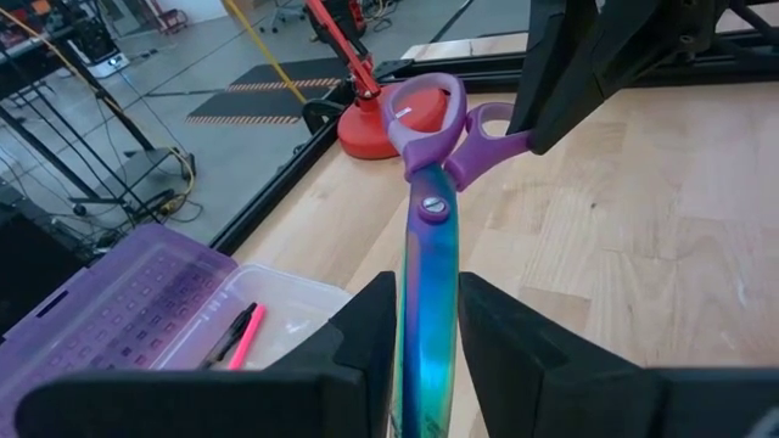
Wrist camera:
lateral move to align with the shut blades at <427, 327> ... Left: 0.2 centimeters.
